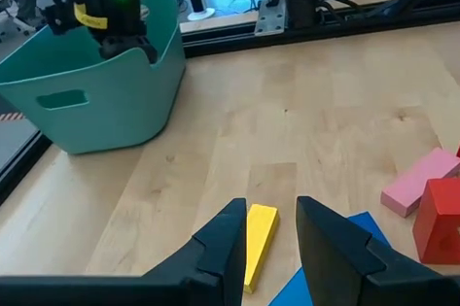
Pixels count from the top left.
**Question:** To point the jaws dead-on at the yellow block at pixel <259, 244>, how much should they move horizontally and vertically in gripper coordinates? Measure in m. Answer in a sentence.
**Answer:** The alignment correction needed for the yellow block at pixel <259, 244> in gripper coordinates is 0.003 m right and 0.092 m down.

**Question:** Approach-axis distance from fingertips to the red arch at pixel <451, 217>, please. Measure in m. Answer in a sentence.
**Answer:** For the fingertips to be even with the red arch at pixel <451, 217>, the arm must advance 0.069 m.

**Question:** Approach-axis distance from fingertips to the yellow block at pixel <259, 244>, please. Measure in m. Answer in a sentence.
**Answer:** For the fingertips to be even with the yellow block at pixel <259, 244>, the arm must advance 0.117 m.

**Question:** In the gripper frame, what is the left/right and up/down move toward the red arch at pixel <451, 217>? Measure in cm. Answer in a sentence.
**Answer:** To center the red arch at pixel <451, 217> on the tool axis, the gripper moves 11.5 cm right and 4.0 cm down.

